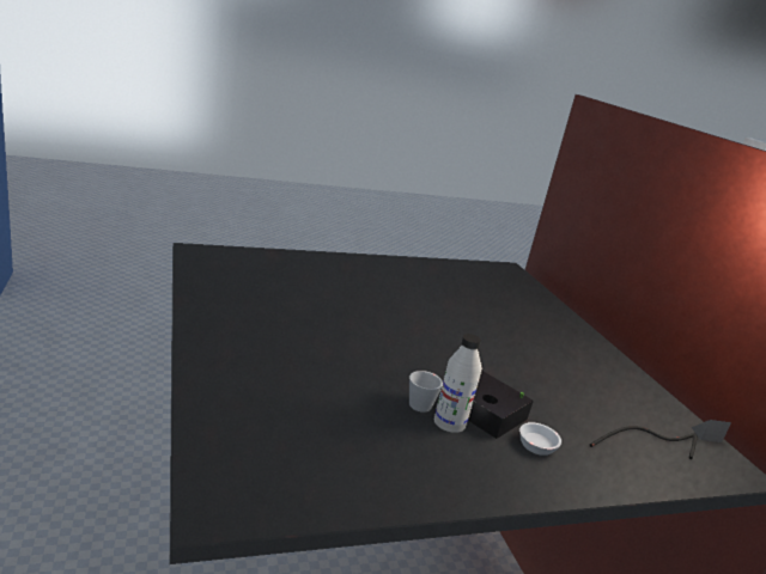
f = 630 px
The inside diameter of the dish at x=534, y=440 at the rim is 6 centimeters.
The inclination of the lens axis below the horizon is 23°.
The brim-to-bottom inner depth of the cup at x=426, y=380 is 5 centimeters.
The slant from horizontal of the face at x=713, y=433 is 90°.
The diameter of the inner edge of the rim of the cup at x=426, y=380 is 5 centimeters.
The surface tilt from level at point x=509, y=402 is 0°.
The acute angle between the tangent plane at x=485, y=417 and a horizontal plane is 89°.
